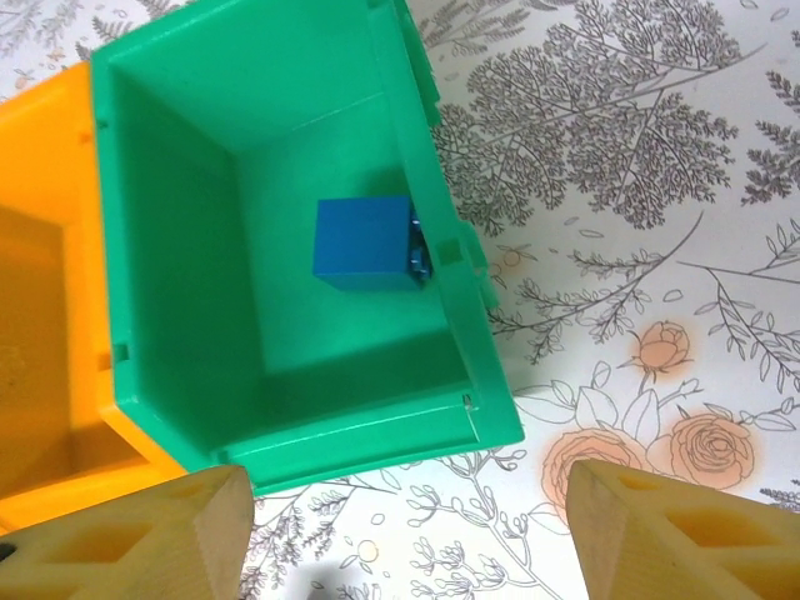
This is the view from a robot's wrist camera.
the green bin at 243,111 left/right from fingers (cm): left by 7
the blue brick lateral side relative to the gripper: left
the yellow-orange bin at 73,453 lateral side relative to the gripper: left
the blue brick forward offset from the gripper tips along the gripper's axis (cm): 11
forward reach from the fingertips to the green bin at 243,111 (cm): 17
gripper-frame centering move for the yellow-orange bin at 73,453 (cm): left by 17 and down by 11
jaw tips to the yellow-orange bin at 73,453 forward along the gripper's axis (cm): 13
